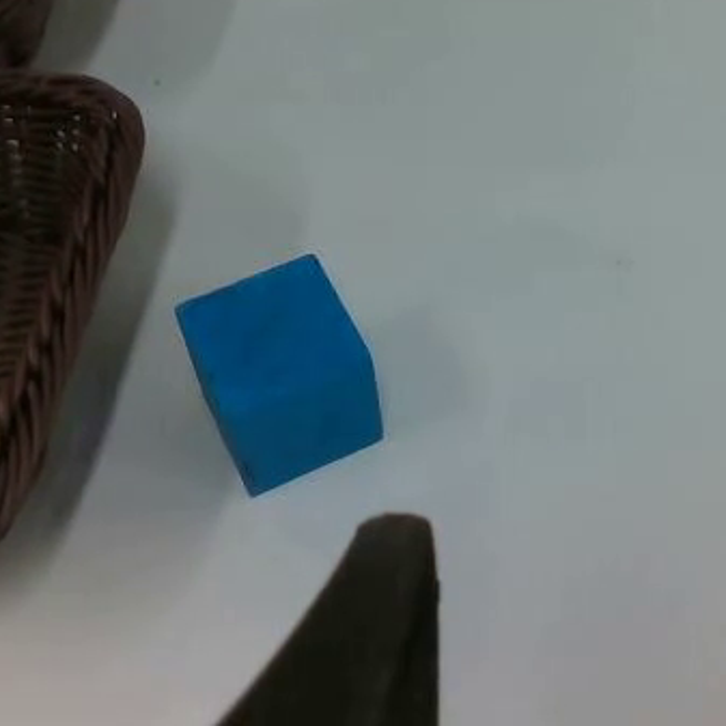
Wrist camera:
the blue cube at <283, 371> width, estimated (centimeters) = 5.2
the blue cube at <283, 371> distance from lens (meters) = 0.406
